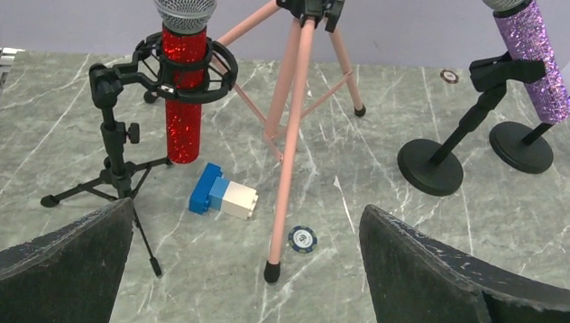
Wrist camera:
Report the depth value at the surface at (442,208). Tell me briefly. Close to 621 mm.
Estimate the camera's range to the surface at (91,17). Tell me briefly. Roughly 620 mm.
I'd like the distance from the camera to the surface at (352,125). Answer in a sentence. The camera is 690 mm from the surface at (352,125).
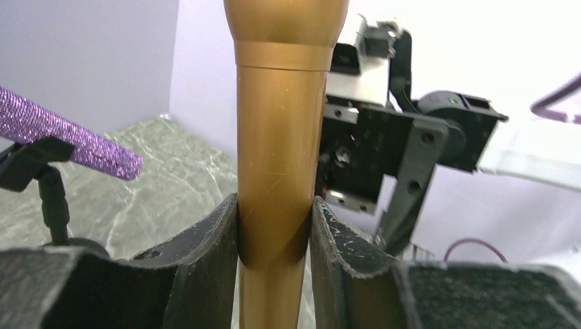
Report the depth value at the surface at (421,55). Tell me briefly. Close to 540 mm.
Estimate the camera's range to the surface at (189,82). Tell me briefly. Roughly 786 mm.
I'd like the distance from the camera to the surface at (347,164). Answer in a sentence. The camera is 240 mm from the surface at (347,164).
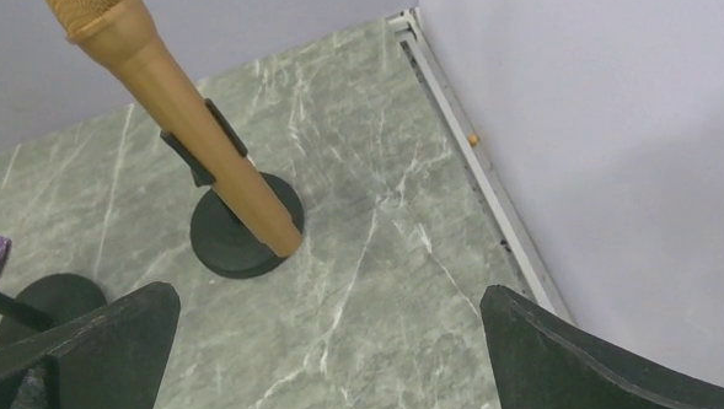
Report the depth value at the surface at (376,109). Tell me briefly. Close to 582 mm.
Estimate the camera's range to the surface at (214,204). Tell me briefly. Roughly 533 mm.
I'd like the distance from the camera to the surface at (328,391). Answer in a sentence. The camera is 441 mm from the surface at (328,391).
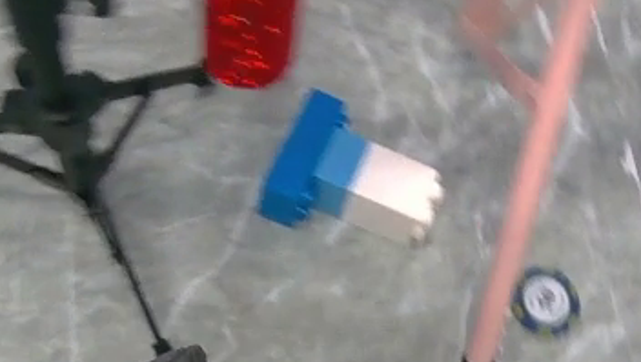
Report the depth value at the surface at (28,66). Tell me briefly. Close to 309 mm.
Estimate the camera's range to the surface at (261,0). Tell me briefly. Roughly 312 mm.
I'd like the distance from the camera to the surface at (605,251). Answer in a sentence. The camera is 433 mm from the surface at (605,251).
